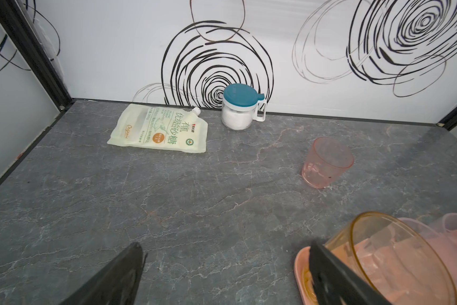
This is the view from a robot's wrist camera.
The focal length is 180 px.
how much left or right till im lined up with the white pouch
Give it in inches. 6.9 left
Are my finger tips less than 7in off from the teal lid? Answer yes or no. No.
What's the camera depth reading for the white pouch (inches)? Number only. 16.3
